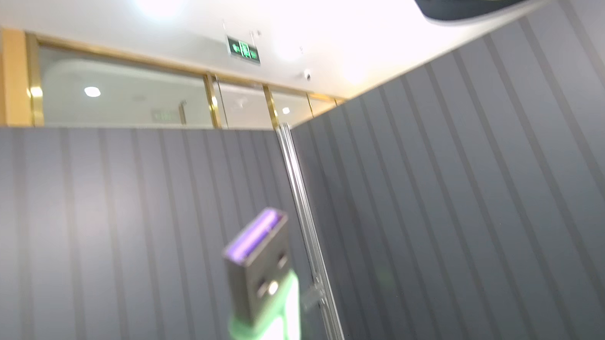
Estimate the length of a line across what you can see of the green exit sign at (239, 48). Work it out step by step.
Real size ≈ 28.5 cm
Edge pixels: (227, 44), (258, 56)
Apparent size = √((258 - 227)² + (56 - 44)²) = 33 px
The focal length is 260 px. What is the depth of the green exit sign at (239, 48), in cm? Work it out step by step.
Distance = focal length × real size / apparent size = 260 × 28.5 / 33 = 224.5 cm
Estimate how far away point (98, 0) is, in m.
1.493
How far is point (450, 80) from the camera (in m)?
0.583
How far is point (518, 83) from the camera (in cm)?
51.2
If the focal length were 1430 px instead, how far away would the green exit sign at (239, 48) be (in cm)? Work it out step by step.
Distance = focal length × real size / apparent size = 1430 × 28.5 / 33 = 1235.0 cm
